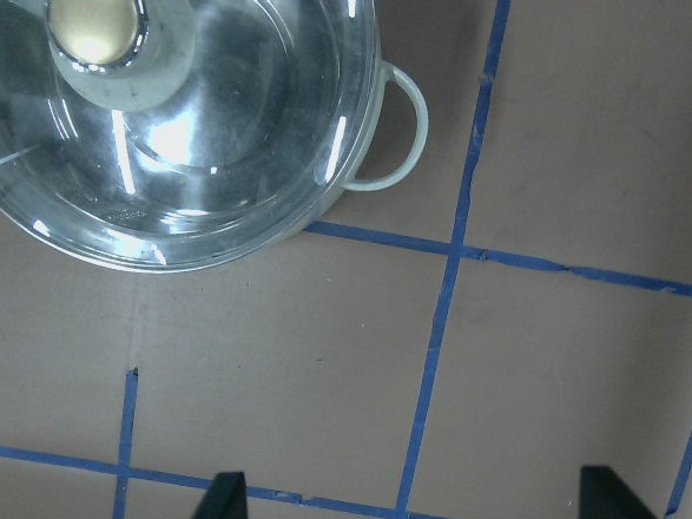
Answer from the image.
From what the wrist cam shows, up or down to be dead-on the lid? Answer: up
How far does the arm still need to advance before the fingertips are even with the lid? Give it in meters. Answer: 0.237
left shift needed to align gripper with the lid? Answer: yep
